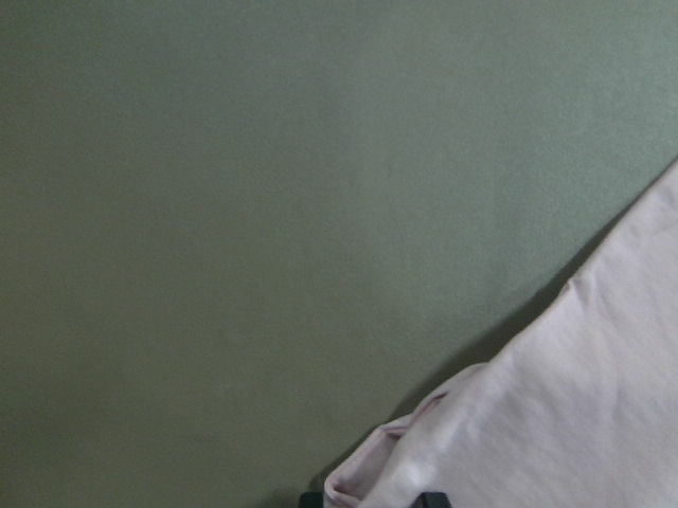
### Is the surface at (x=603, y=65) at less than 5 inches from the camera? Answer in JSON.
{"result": false}

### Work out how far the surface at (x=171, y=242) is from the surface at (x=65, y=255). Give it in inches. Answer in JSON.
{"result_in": 1.4}

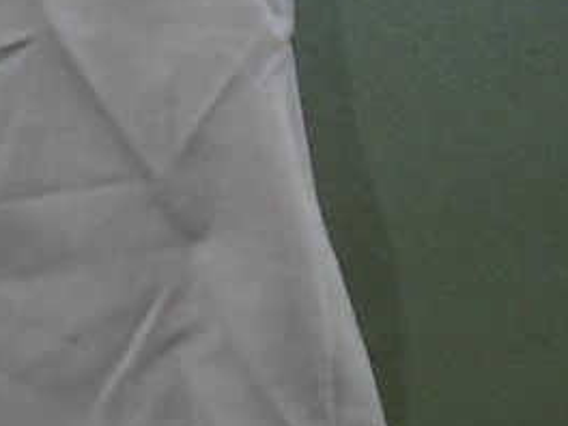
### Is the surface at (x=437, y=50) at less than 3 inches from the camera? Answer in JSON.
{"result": false}

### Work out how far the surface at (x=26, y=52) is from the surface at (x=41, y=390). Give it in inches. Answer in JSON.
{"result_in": 2.2}

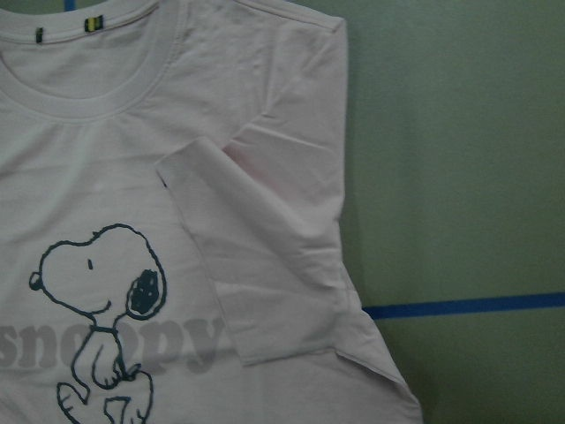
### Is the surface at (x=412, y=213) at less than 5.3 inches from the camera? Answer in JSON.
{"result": false}

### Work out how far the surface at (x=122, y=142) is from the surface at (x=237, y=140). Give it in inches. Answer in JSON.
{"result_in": 3.8}

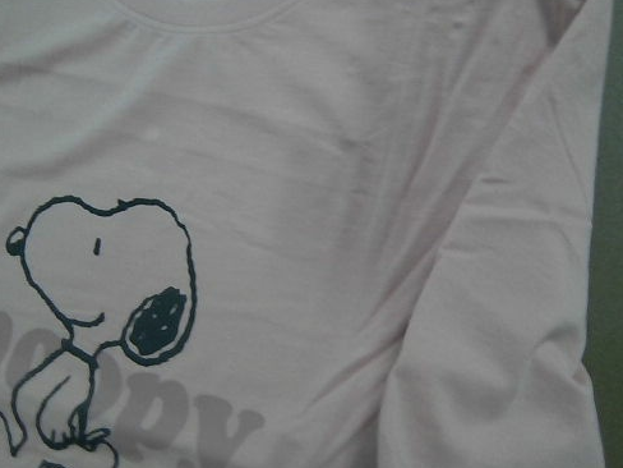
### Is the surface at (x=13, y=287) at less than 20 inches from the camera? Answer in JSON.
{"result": true}

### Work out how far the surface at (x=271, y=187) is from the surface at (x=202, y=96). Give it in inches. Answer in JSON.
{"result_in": 2.5}

